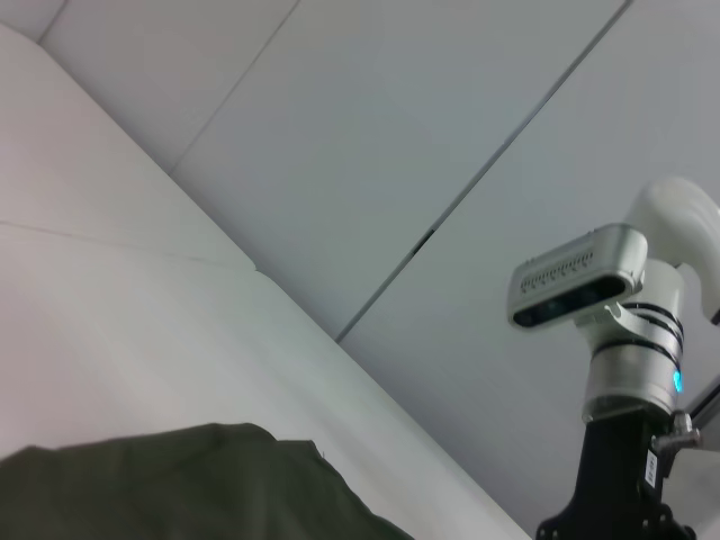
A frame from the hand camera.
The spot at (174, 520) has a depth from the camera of 14.8 inches.
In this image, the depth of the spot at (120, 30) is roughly 43.4 inches.
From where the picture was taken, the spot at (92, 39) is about 44.2 inches away.
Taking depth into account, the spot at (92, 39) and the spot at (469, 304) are 29.3 inches apart.
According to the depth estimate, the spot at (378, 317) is 37.0 inches from the camera.
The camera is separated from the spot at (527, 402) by 34.4 inches.
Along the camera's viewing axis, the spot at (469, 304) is 35.5 inches out.
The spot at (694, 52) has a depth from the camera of 32.4 inches.
